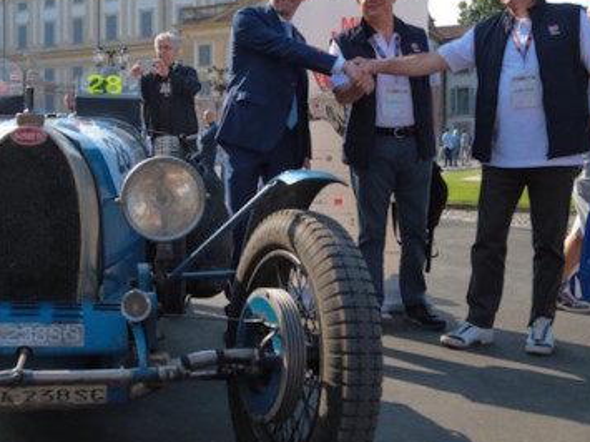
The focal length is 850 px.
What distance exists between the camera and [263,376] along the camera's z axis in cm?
283

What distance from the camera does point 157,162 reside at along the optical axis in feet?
10.3

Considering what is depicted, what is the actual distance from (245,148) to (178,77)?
9.10 feet

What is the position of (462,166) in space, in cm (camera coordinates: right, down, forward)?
(803, -262, 4200)

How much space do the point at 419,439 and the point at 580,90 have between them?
84.4 inches

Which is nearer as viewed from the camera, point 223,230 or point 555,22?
point 223,230

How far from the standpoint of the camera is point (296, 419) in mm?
2798

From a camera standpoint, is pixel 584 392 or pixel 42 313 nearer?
pixel 42 313

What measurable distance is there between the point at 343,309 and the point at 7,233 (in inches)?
49.0

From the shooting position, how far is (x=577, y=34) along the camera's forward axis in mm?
4502

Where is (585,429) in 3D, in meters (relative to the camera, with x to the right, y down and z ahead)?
(1.16, 0.84, 3.58)

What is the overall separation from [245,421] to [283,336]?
46 cm

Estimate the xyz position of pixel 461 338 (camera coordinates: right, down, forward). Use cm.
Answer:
(90, 64, 480)

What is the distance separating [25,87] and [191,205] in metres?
2.12

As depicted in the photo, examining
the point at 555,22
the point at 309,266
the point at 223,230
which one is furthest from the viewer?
the point at 555,22

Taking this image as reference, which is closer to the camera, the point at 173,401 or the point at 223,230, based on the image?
the point at 223,230

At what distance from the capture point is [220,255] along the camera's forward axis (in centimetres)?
455

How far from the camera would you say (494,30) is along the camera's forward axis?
4695 millimetres

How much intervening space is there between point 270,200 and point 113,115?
6.72 ft

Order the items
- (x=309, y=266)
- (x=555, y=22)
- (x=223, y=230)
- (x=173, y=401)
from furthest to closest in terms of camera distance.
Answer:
(x=555, y=22) → (x=173, y=401) → (x=223, y=230) → (x=309, y=266)

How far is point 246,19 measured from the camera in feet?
14.5

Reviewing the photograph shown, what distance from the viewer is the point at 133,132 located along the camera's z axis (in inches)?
185

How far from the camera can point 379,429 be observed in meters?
3.48
